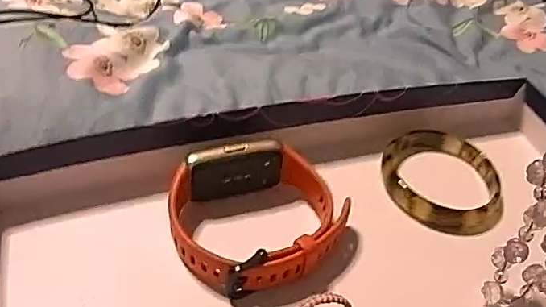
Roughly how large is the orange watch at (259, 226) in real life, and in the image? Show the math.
Real span ≈ 6.7 cm
Opposite edges: (187, 158), (309, 273)
Span in pixels = √((309 − 187)² + (273 − 158)²) = 168 px
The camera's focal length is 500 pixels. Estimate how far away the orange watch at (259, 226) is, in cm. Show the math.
Depth = focal length × real span / span in pixels = 500 × 6.7 / 168 = 19.9 cm
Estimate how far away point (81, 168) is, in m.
0.198
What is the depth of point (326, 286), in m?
0.191
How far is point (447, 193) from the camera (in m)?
0.233
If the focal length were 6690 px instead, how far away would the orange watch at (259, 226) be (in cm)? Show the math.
Depth = focal length × real span / span in pixels = 6690 × 6.7 / 168 = 266.8 cm
